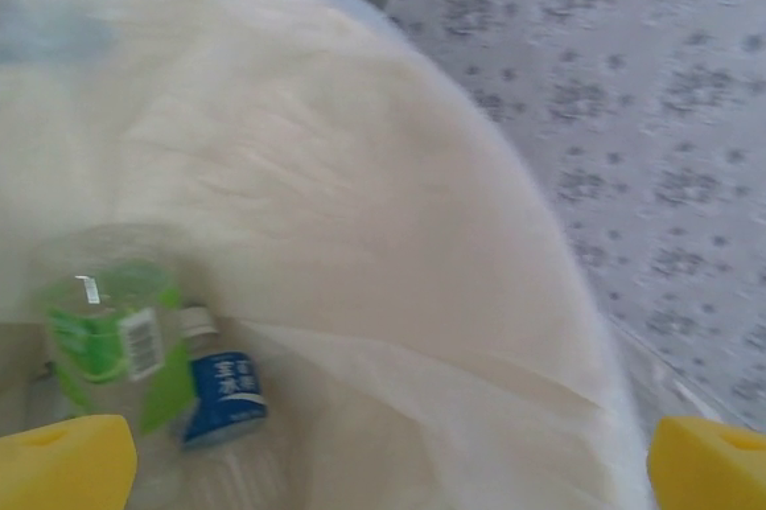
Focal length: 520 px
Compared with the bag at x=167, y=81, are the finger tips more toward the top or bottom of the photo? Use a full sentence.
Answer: The finger tips are nearer the bottom of the photo than the bag at x=167, y=81.
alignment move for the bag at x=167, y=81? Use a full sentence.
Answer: Centering the claw on the bag means moving it 84 mm left and 46 mm up.
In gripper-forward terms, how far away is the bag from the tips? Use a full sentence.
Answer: Depth-wise, along the approach, the bag lies in front of the fingers by 131 mm.
